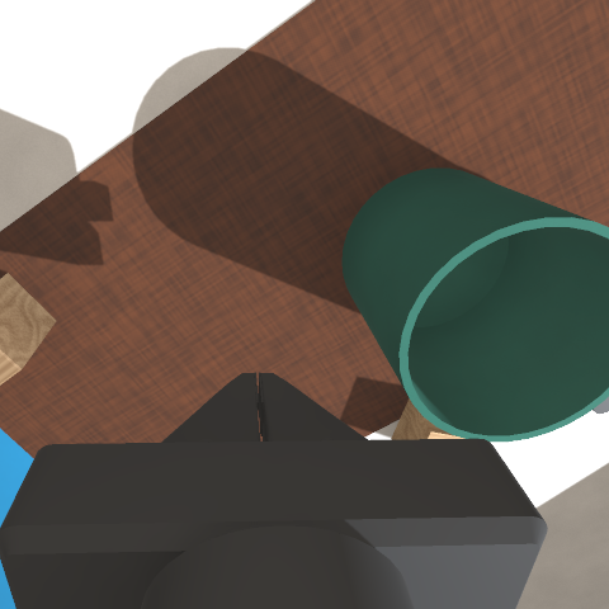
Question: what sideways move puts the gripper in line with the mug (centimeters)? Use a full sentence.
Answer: Lining my fingers up with the mug takes a sideways move of 12.1 cm to the right.

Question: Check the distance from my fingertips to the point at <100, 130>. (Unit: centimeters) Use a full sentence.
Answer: The point at <100, 130> lies roughly 13.2 cm from the fingertips.

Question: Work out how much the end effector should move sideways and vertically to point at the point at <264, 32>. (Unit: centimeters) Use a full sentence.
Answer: Depth aside, aligning with the point at <264, 32> needs a move of 0.6 cm to the right and 12.5 cm up.

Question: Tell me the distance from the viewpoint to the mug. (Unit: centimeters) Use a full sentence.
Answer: The range from the camera to the mug is 23.9 cm.

